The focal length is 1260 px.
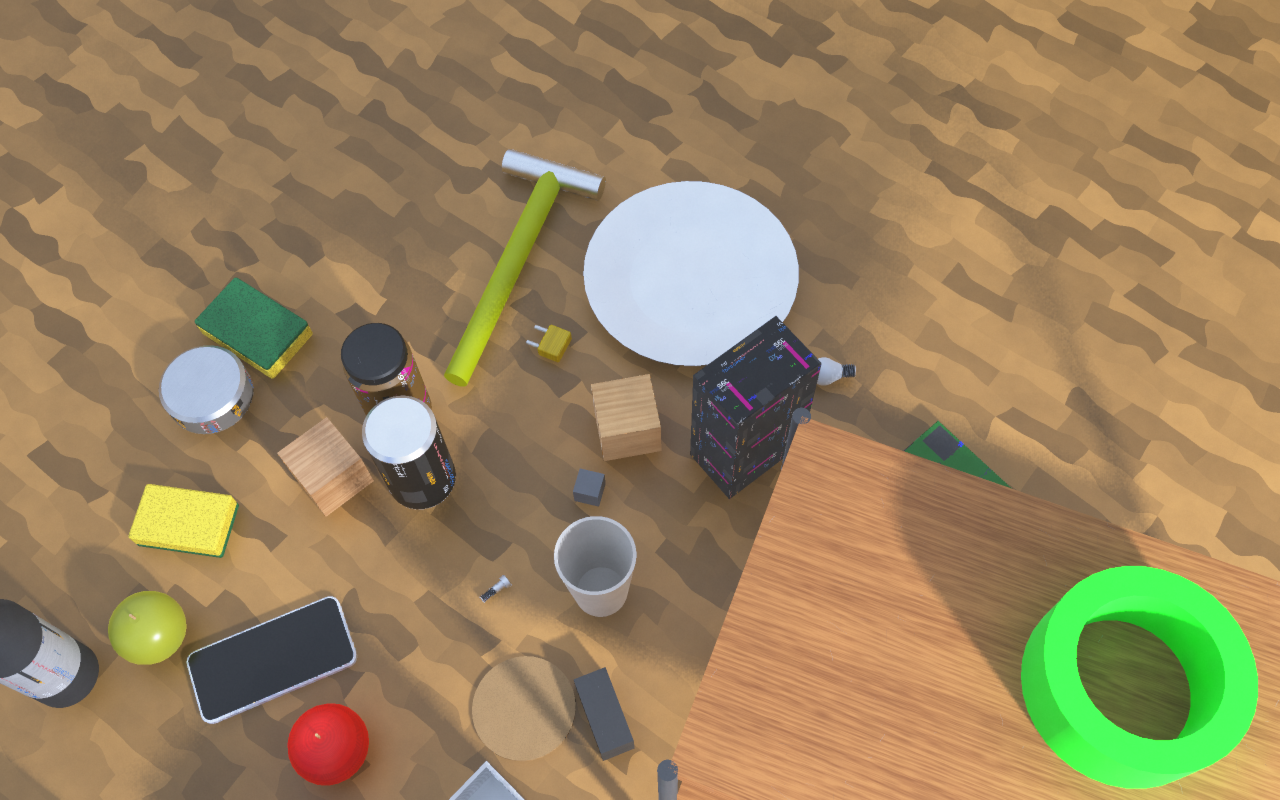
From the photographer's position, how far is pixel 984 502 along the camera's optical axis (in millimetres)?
747

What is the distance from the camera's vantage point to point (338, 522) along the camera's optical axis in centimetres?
120.4

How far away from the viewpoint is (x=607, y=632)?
3.781 ft

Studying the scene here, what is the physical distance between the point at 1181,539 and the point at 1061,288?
282 millimetres

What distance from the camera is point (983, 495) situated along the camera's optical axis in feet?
2.458

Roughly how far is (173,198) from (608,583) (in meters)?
0.649

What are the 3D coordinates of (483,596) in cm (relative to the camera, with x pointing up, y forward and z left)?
(-18.1, 116.0, 14.4)

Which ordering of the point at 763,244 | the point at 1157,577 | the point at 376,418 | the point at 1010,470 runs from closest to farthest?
the point at 1157,577, the point at 376,418, the point at 1010,470, the point at 763,244

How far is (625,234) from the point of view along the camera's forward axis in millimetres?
1324

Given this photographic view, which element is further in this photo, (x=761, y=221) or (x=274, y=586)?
(x=761, y=221)

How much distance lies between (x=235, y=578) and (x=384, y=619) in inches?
5.88

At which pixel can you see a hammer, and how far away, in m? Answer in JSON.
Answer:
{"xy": [518, 249], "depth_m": 1.304}

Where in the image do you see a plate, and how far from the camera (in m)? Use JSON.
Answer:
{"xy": [689, 271], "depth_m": 1.312}

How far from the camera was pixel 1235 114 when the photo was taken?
54.70 inches

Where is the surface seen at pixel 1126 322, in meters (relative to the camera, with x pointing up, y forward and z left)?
(0.079, 1.280, -0.494)

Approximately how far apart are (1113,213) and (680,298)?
47.2 cm

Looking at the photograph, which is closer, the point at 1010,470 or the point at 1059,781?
the point at 1059,781

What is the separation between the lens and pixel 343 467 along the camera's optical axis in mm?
1167

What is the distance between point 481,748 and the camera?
1110 millimetres
